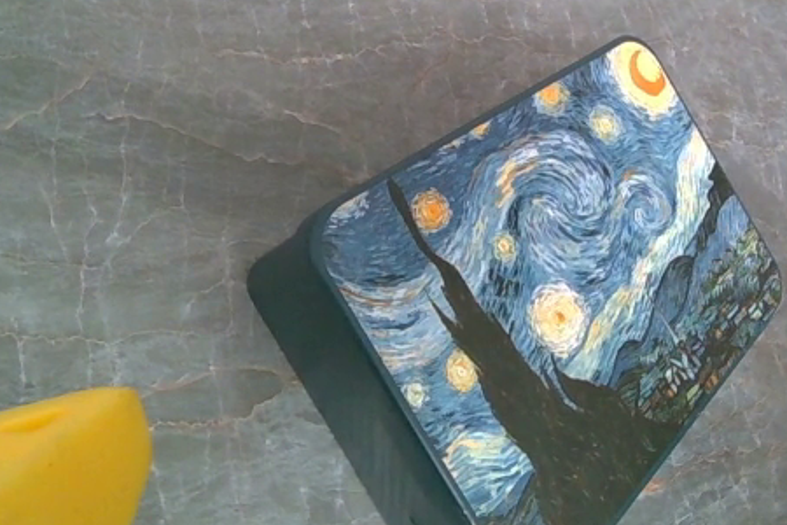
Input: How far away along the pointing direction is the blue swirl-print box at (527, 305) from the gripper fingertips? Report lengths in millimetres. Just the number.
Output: 106
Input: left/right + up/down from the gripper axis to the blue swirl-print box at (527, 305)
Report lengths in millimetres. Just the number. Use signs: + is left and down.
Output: (-16, 60)
